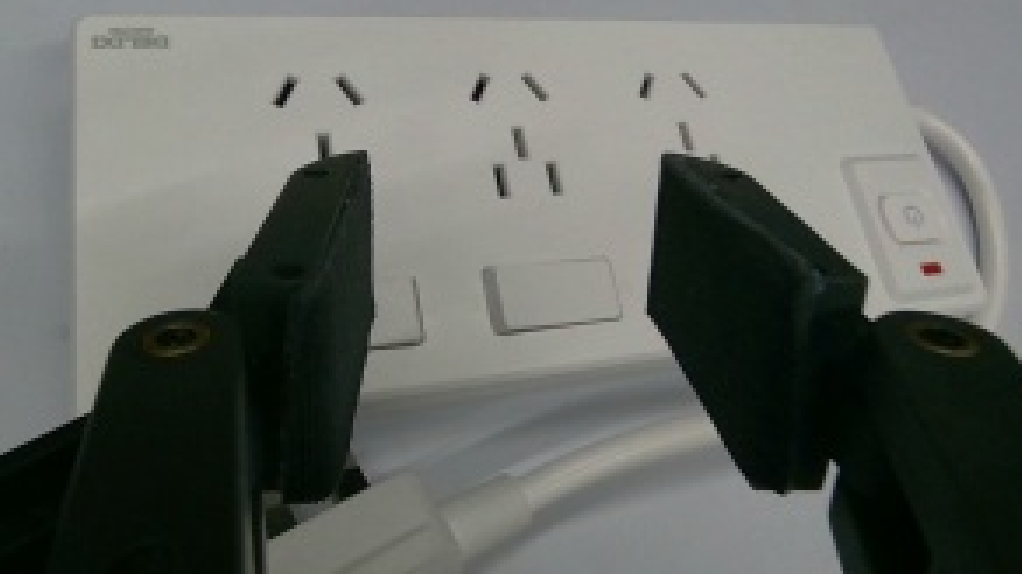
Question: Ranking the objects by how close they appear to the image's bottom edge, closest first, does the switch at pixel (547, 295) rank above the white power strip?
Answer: Yes.

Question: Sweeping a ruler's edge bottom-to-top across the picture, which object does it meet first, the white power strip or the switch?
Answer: The switch.

